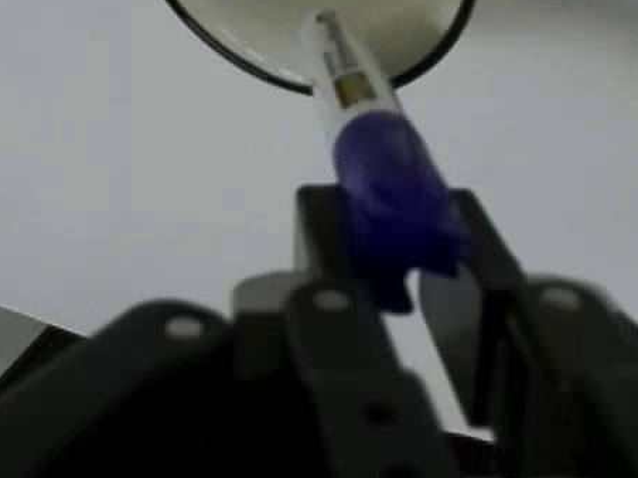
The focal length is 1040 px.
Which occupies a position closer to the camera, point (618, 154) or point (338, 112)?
point (338, 112)

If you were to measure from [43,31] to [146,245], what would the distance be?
0.12 metres

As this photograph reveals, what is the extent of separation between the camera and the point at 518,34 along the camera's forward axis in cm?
33.4

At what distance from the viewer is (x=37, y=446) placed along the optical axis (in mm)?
100

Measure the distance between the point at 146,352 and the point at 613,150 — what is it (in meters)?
0.26

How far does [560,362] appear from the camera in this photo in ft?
0.39

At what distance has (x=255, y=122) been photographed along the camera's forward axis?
0.42 metres

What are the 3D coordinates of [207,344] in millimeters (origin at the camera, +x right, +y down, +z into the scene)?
(-13, 12, 119)

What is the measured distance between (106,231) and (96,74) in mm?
106

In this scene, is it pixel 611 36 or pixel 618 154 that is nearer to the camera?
pixel 611 36

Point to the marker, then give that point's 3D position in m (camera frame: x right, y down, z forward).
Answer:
[378, 147], at (0.009, -0.015, 0.169)

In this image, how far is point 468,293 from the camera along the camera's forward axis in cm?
14.4

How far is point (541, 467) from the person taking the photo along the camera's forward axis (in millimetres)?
120

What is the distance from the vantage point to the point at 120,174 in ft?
1.60

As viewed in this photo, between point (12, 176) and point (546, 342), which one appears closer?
point (546, 342)

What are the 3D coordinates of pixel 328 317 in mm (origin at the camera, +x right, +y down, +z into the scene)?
(1, 9, 127)

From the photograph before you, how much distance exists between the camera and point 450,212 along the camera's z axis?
15.7 cm
